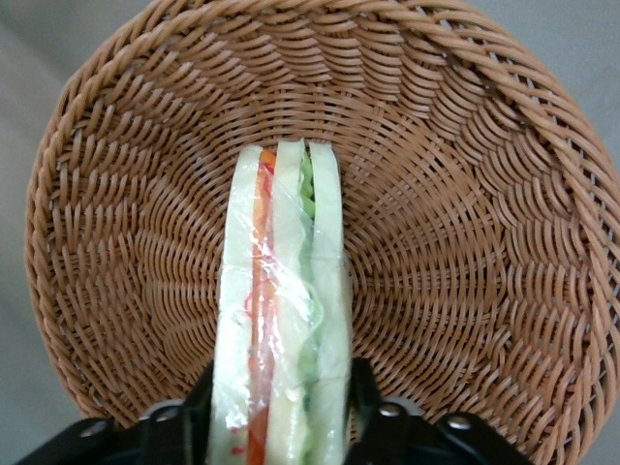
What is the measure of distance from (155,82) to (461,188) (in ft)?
0.536

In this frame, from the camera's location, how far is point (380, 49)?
0.161 m

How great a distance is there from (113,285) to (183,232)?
58mm

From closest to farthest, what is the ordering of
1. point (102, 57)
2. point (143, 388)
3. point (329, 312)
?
point (329, 312), point (102, 57), point (143, 388)

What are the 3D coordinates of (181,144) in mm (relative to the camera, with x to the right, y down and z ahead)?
(-77, -55, 220)

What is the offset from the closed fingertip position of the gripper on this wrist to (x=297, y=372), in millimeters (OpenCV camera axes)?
(7, -4, -27)

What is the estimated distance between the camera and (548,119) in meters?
0.138

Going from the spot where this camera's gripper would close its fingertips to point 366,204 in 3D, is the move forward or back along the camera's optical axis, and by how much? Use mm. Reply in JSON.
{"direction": "forward", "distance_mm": 44}

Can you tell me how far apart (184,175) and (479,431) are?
193mm

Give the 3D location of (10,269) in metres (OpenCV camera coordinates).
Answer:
(-0.230, 0.024, 0.284)

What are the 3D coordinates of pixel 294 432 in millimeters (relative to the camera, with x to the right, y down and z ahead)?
(-6, 67, 129)

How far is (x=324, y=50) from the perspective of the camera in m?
0.173

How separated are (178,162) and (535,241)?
19.5 cm

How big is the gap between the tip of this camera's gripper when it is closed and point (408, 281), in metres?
0.087

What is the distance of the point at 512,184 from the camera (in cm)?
17.3

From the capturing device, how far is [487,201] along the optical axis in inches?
7.63

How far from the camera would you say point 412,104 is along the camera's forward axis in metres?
0.183

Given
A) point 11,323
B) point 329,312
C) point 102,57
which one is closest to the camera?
point 329,312

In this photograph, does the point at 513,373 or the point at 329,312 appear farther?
the point at 513,373

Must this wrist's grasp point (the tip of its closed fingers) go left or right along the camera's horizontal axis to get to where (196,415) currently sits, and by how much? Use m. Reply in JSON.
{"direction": "left", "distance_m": 0.025}

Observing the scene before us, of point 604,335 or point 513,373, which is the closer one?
point 604,335

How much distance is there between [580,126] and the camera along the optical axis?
137 millimetres

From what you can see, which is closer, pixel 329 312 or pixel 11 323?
pixel 329 312

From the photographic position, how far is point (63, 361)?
21.5cm

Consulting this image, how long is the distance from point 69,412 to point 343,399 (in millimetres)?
281

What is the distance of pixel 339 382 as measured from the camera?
14.0 cm
